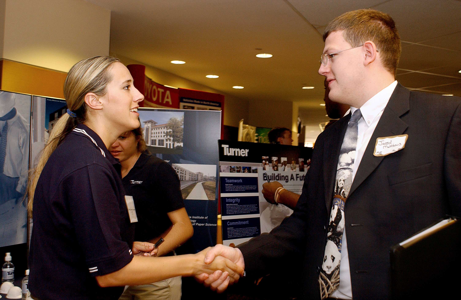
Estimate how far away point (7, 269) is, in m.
2.416
